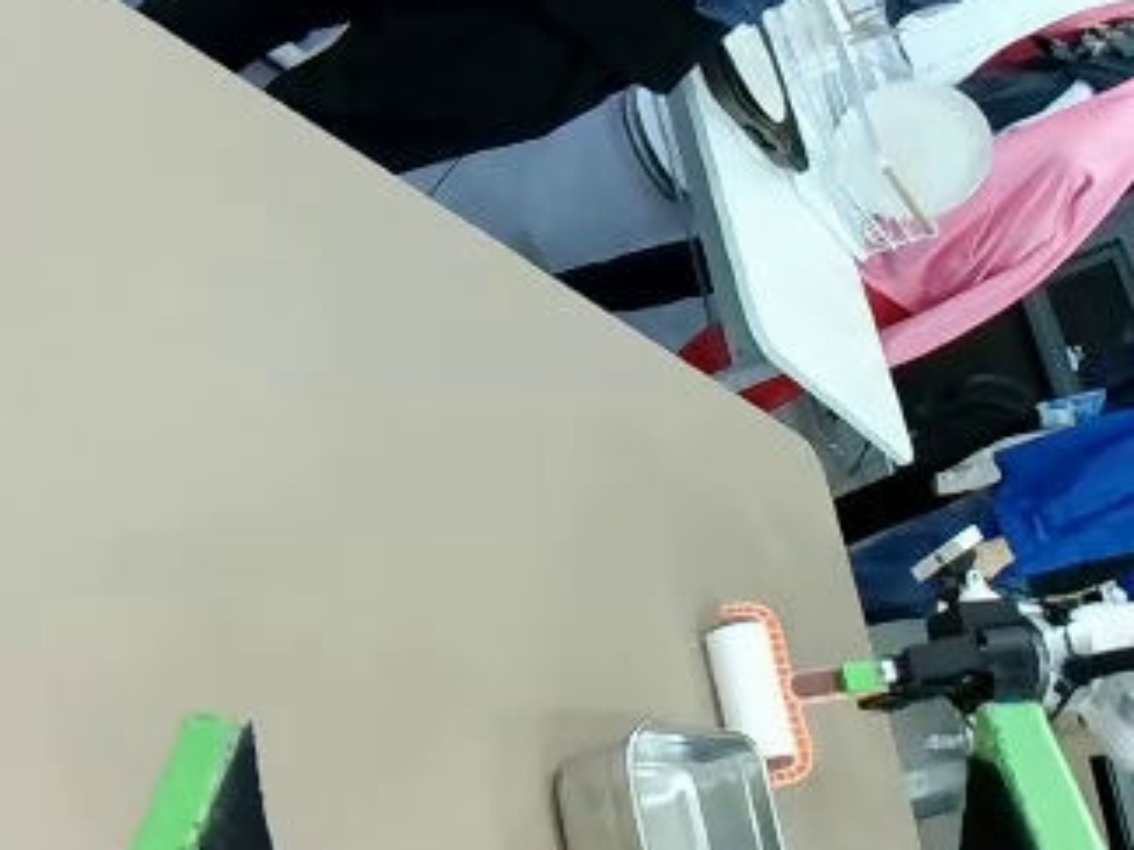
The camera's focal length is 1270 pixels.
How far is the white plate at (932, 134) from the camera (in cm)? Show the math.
Physical size ≈ 21.8 cm
Edges: (866, 105), (963, 201)
Size in pixels = √((963 - 866)² + (201 - 105)²) = 136 px
Depth = focal length × physical size / size in pixels = 1270 × 21.8 / 136 = 203.6 cm
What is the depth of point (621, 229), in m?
3.373
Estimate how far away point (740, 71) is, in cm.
155.7
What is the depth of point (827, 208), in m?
1.819
